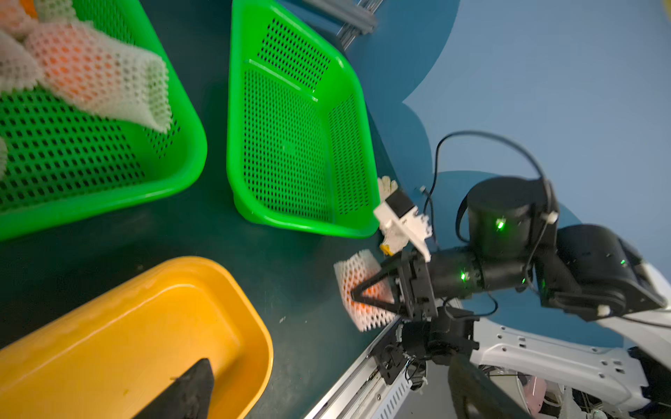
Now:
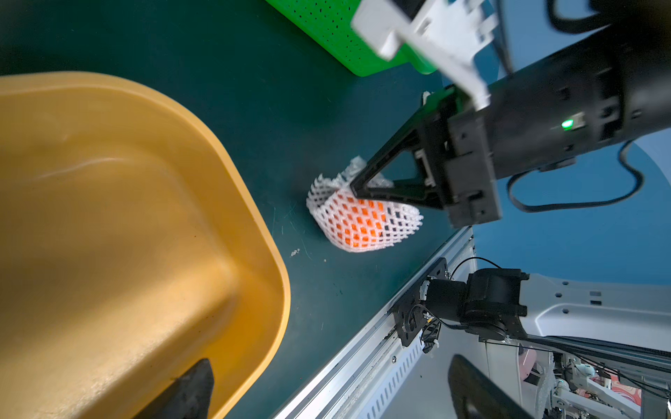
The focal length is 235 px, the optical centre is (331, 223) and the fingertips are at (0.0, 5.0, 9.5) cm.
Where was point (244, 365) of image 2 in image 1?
[248, 395]
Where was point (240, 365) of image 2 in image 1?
[246, 396]
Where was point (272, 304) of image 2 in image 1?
[263, 355]
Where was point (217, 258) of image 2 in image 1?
[229, 332]
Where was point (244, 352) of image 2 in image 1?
[248, 389]
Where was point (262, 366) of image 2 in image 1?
[257, 396]
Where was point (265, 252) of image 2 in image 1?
[254, 324]
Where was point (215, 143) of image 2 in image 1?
[225, 273]
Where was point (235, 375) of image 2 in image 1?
[243, 402]
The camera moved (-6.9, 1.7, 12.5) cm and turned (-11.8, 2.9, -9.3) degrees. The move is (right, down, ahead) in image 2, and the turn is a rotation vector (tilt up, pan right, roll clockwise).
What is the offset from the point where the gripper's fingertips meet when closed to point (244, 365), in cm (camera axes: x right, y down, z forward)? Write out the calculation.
Same point in image 1: (248, 395)
Lens distortion: small, but non-square pixels can throw off triangulation
Estimated depth ~ 15.2 cm
Right of the camera ~ -5.6 cm
Down from the camera ~ 8.6 cm
From the fingertips = (right, down, depth) - fingertips = (-5.6, 8.6, 15.2) - (0.0, 5.0, 9.5) = (-5.6, 3.6, 5.7) cm
Would the fingertips close on that exact spot? no
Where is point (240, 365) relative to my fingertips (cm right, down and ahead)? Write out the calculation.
Same point in image 1: (246, 396)
Lens distortion: small, but non-square pixels can throw off triangulation
Estimated depth ~ 15.3 cm
Right of the camera ~ -5.9 cm
Down from the camera ~ 8.7 cm
From the fingertips = (right, down, depth) - fingertips = (-5.9, 8.7, 15.3) - (0.0, 5.0, 9.5) = (-5.9, 3.7, 5.8) cm
Would the fingertips close on that exact spot? no
